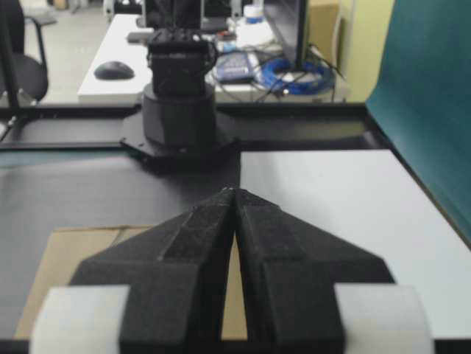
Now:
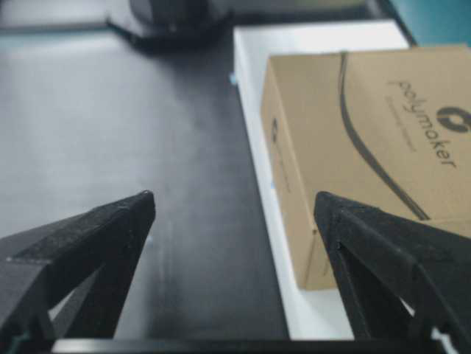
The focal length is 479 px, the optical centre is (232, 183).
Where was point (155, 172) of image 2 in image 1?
hidden
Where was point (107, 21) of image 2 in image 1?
[121, 141]
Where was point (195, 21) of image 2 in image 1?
[204, 145]
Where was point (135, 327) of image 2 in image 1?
out of view
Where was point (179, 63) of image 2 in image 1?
[187, 181]
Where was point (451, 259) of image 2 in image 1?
on the gripper
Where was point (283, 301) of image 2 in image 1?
out of view
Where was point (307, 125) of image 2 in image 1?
hidden
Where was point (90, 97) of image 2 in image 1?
[99, 209]
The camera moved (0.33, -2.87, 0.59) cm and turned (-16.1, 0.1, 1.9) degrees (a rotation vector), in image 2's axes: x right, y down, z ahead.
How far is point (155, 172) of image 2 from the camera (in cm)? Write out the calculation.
Match in image 1: hidden, so can't triangulate
Depth by eye ≈ 53.7 cm
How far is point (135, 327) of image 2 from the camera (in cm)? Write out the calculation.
Match in image 1: out of view, so can't triangulate
Depth by eye ≈ 41.0 cm
